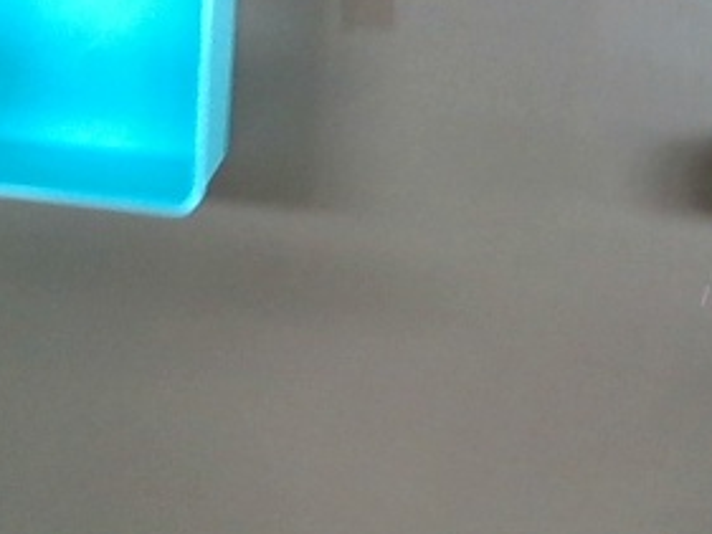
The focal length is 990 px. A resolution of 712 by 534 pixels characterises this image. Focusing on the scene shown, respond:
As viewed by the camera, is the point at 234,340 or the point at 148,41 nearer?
the point at 148,41

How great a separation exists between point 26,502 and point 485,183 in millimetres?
279

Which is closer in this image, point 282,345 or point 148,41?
point 148,41

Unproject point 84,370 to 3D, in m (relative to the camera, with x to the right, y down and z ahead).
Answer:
(-0.129, 0.049, 0.493)

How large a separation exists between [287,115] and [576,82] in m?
0.132

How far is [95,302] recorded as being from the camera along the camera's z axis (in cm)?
48.4

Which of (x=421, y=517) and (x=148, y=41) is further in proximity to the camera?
(x=421, y=517)

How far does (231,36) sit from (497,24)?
0.118 meters

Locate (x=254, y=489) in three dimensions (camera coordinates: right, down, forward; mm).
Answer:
(-49, 110, 502)

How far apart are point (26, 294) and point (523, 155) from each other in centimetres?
24.4

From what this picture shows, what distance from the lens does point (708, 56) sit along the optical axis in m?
0.425

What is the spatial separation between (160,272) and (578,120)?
0.208 metres

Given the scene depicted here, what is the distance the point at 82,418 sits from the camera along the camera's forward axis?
1.642 feet

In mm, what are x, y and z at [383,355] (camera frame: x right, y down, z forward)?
(14, 42, 477)

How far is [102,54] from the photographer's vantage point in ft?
1.481

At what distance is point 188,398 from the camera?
49.2 cm

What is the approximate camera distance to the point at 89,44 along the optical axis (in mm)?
451

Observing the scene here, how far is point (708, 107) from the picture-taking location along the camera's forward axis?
431mm

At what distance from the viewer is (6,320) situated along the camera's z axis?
19.31 inches

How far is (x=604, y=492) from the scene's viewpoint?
48.5cm

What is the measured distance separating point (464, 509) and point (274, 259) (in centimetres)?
15.8
